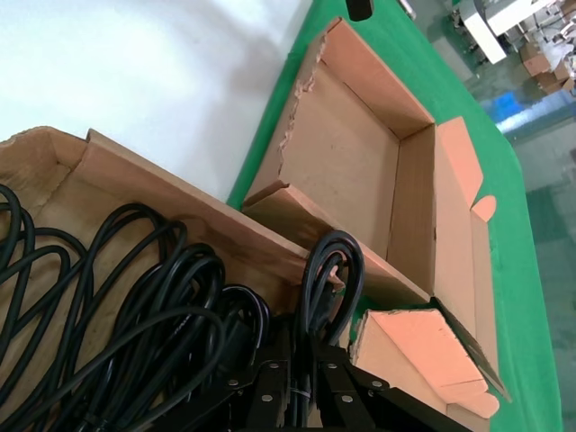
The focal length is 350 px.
Find the distance between the spot at column 119, row 294 and the camera. Roughly is fine.
Answer:
0.20 metres
Find the distance between the spot at column 375, row 150 and the camera. Roughly is fine.
Answer:
0.42 metres
Find the distance between the spot at column 169, row 342 and the camera. Roughly is fine.
Answer:
0.19 metres
